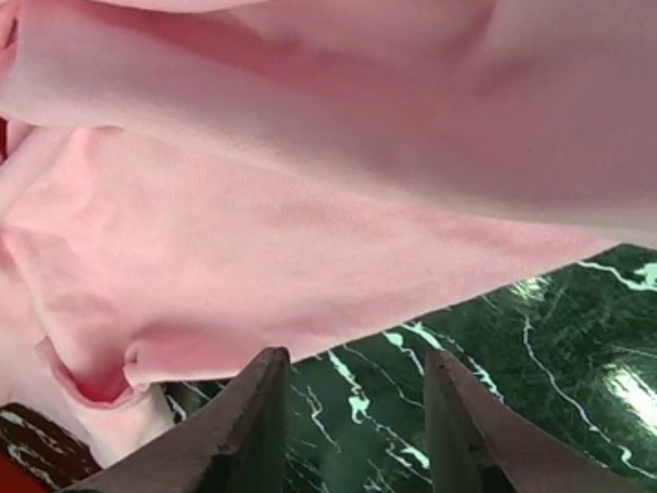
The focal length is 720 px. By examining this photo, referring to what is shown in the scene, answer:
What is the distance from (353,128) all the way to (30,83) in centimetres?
9.8

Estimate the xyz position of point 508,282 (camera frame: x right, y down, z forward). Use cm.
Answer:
(5.8, 1.2, 22.9)

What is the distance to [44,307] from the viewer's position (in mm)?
345

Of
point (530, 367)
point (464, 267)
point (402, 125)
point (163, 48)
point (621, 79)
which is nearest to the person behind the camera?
point (621, 79)

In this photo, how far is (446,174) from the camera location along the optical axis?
163mm

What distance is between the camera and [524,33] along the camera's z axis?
0.529 ft

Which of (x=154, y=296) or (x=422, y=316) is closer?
(x=422, y=316)

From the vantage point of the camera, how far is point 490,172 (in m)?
0.16

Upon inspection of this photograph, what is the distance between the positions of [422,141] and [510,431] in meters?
0.09

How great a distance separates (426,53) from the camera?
7.20 inches

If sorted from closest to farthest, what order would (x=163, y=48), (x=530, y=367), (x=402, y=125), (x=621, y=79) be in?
(x=621, y=79) < (x=402, y=125) < (x=163, y=48) < (x=530, y=367)

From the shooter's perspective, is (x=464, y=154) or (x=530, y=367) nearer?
(x=464, y=154)

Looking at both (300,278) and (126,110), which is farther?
(300,278)

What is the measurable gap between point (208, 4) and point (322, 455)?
0.26 meters

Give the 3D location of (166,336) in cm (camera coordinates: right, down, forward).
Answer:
(-7.6, 4.3, 34.0)

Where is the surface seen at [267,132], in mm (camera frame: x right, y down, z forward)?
(-15, -28, 177)

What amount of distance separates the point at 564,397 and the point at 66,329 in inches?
9.29

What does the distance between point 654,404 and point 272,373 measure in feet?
0.55

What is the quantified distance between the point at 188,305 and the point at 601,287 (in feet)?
0.60

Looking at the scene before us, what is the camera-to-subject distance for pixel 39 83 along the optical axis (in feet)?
0.67

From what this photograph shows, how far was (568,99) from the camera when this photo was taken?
16.1 centimetres

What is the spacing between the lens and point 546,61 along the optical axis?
162 millimetres

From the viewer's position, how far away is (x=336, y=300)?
0.900 feet
